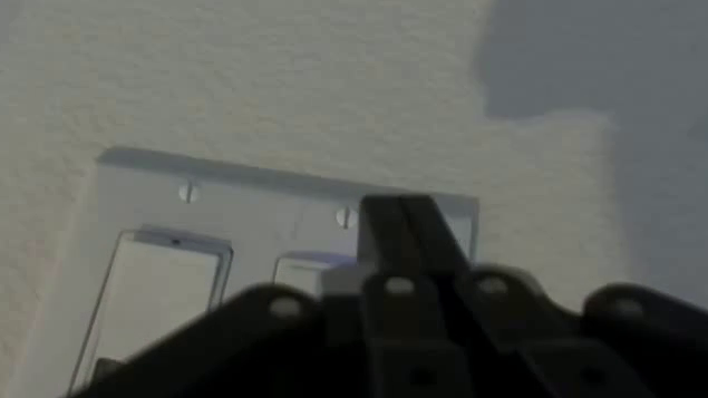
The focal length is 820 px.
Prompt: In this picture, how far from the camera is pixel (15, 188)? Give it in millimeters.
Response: 241

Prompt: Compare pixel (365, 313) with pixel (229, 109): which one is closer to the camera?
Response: pixel (365, 313)

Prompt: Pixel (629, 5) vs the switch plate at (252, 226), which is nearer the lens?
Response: switch plate at (252, 226)

